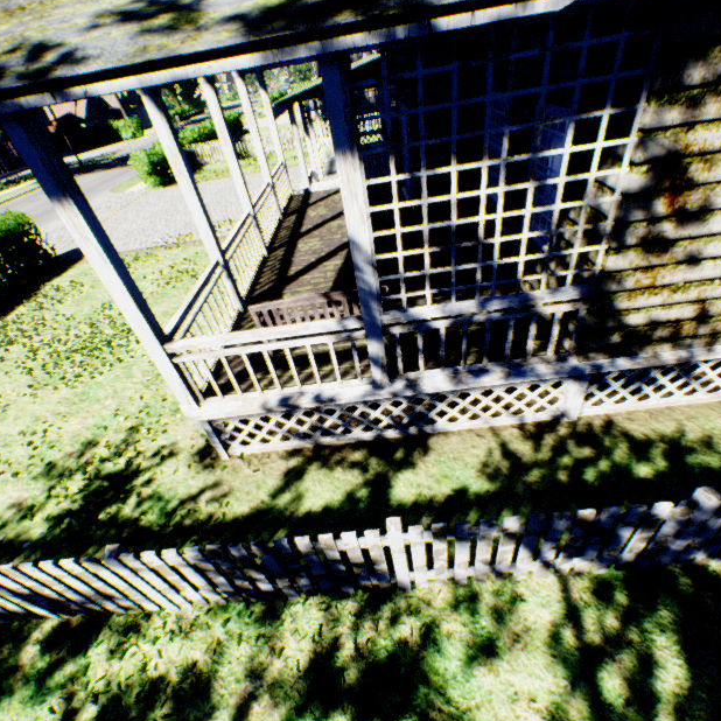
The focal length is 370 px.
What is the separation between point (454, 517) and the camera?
4398mm

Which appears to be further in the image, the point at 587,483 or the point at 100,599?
the point at 587,483

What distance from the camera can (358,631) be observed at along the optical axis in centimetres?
367

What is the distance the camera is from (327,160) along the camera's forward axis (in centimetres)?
2099

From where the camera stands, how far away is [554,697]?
3.11 meters

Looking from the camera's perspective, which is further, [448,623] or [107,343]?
[107,343]

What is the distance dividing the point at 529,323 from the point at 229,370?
13.7 feet

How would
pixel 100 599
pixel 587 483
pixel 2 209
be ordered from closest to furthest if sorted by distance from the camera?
pixel 100 599
pixel 587 483
pixel 2 209

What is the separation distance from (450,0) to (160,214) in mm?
18850

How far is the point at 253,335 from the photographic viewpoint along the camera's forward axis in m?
4.24

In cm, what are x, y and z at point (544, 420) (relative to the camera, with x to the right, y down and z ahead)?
(260, 85, 527)

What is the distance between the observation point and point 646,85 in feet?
9.40

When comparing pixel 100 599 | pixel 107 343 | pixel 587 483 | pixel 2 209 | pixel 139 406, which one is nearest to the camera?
pixel 100 599

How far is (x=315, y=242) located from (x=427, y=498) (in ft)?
22.0

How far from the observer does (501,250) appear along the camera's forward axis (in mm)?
6782

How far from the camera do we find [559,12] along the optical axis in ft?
13.0

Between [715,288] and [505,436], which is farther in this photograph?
[505,436]

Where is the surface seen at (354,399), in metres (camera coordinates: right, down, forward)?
(-0.08, 0.49, 4.69)

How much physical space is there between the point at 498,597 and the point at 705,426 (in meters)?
3.62

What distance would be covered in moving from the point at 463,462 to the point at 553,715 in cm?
246

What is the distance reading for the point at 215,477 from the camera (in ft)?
17.6

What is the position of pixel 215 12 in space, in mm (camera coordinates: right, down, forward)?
(-948, -2274, 2436)

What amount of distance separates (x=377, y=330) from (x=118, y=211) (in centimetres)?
2066
